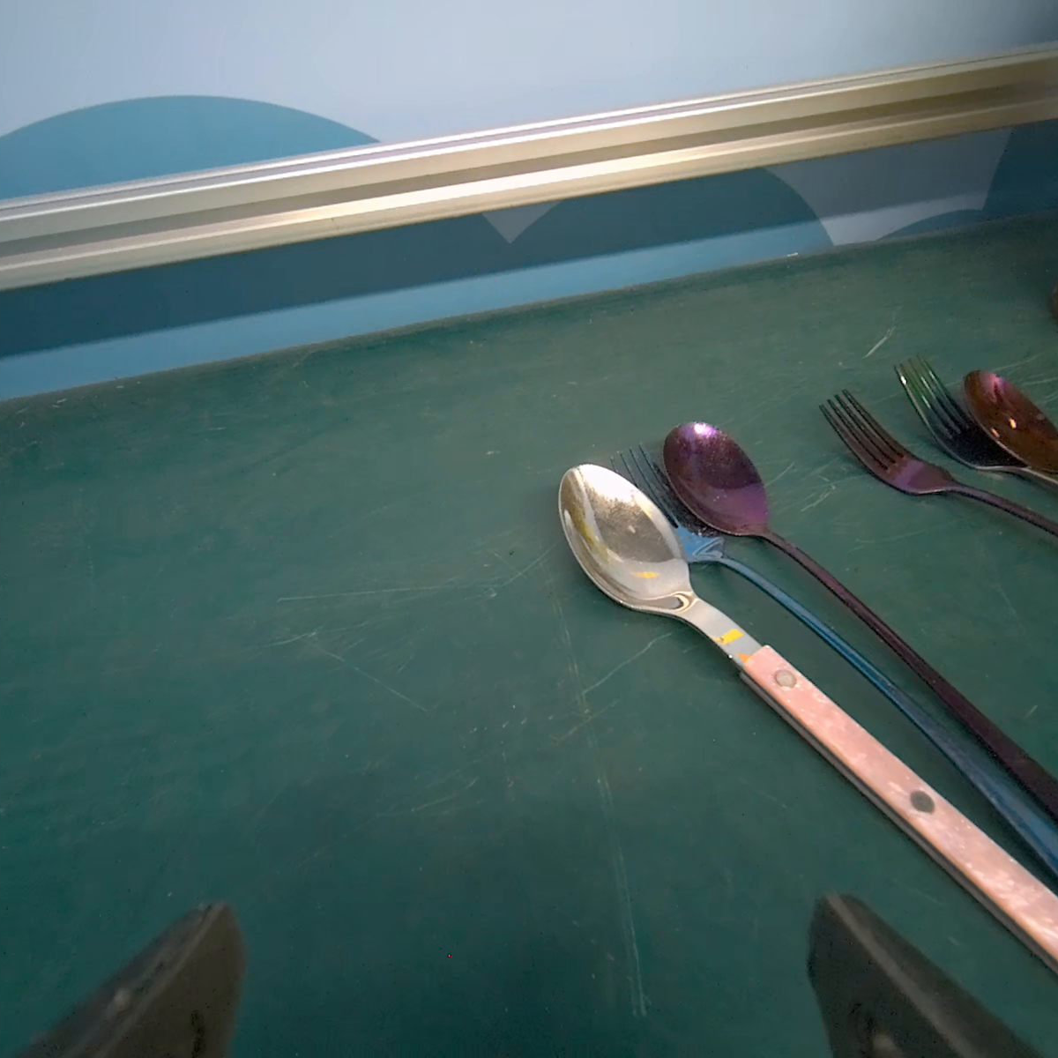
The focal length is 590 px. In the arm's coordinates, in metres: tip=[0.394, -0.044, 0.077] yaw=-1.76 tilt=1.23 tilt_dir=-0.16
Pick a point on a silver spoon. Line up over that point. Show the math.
Silver spoon: at (622, 541)
Spot straight below the gripper: (546, 992)
Gap right in the image ≈ 0.031 m
Gap up in the image ≈ 0.120 m
Image right, in the arm's axes = (cos(yaw), sin(yaw)) = (cos(-1.76), sin(-1.76)) = (-0.188, -0.982)
Image up, in the arm's axes = (-sin(yaw), cos(yaw)) = (0.982, -0.188)
Move = gap right · image right + gap up · image up = 0.031 · (-0.188, -0.982) + 0.120 · (0.982, -0.188) = (0.112, -0.053) m
New position = tip + move = (0.394, -0.044) + (0.112, -0.053) = (0.506, -0.097) m
Length of the move = √(0.112² + (-0.053)²) = 0.124 m
Lined up before moving (within 0.02 m)? 0.124 ≥ 0.02, so no
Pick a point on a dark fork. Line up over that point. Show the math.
Dark fork: at (951, 424)
Spot straight below the gripper: (546, 992)
Gap right in the image ≈ 0.188 m
Gap up in the image ≈ 0.198 m
Image right, in the arm's axes = (cos(yaw), sin(yaw)) = (cos(-1.76), sin(-1.76)) = (-0.188, -0.982)
Image up, in the arm's axes = (-sin(yaw), cos(yaw)) = (0.982, -0.188)
Move = gap right · image right + gap up · image up = 0.188 · (-0.188, -0.982) + 0.198 · (0.982, -0.188) = (0.159, -0.222) m
New position = tip + move = (0.394, -0.044) + (0.159, -0.222) = (0.553, -0.266) m
Length of the move = √(0.159² + (-0.222)²) = 0.273 m
Lined up before moving (within 0.02 m)? 0.273 ≥ 0.02, so no
